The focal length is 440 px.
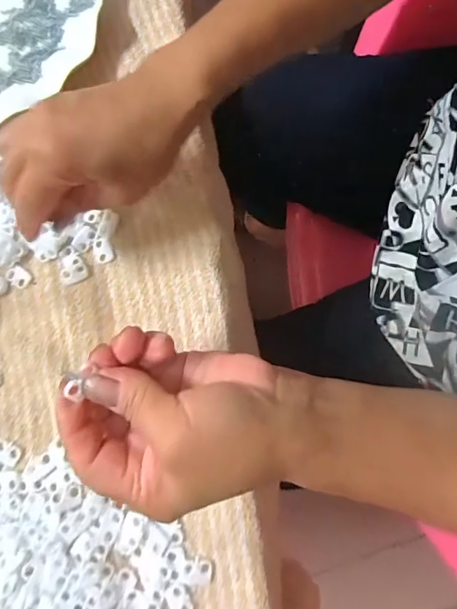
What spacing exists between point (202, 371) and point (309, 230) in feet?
0.995

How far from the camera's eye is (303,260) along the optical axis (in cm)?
50.6

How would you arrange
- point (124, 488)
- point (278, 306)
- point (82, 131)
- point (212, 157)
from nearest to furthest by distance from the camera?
point (82, 131), point (124, 488), point (212, 157), point (278, 306)

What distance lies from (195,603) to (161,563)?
31 mm

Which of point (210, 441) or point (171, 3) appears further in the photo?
point (171, 3)

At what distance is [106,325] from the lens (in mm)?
319

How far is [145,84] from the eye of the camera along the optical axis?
0.214 m

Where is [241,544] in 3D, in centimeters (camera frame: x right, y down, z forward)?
(0.8, 13.9, 31.3)

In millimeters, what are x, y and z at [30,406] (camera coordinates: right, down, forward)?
(-133, 61, 320)

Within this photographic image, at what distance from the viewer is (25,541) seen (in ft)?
1.028

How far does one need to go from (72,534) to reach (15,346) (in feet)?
0.401

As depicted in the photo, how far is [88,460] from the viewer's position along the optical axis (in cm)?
23.5

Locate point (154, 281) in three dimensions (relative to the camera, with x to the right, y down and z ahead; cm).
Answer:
(-5.3, -2.1, 31.6)

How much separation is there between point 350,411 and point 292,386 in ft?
0.108

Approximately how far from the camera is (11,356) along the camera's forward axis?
0.321 m

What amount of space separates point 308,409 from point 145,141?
0.523ft

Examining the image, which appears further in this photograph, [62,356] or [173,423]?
[62,356]

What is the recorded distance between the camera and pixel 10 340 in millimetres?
321

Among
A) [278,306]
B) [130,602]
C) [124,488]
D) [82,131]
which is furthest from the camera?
[278,306]

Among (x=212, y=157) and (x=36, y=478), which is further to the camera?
(x=212, y=157)

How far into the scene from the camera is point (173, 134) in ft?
0.708

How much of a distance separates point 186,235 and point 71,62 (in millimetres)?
162

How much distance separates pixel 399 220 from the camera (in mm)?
334
